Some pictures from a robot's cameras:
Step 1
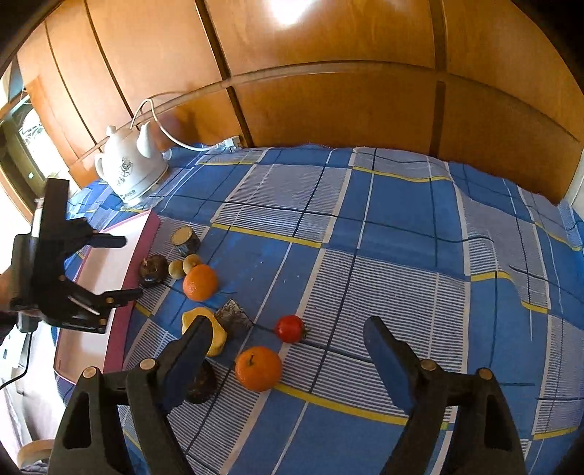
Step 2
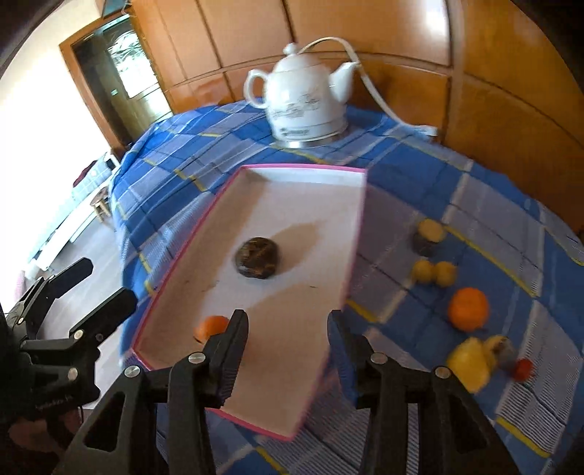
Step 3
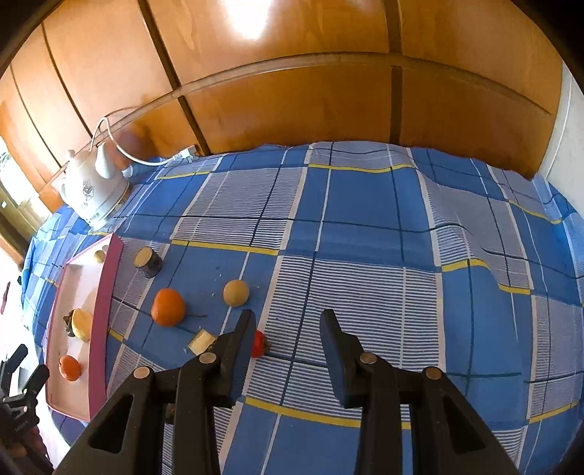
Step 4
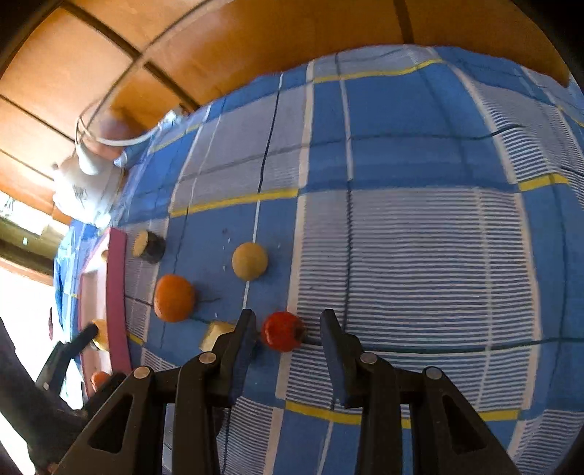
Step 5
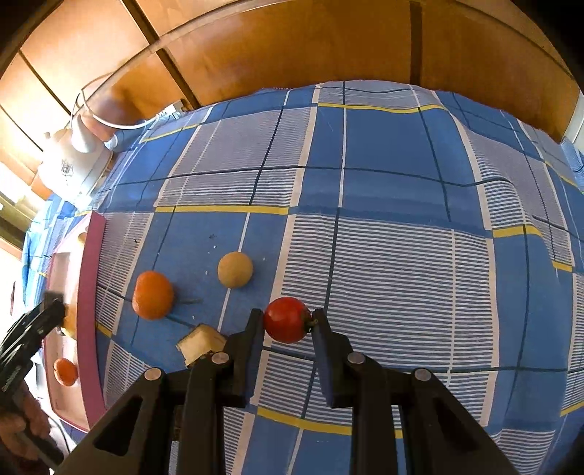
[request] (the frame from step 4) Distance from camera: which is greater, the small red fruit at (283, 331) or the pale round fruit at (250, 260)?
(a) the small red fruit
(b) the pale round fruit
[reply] (b)
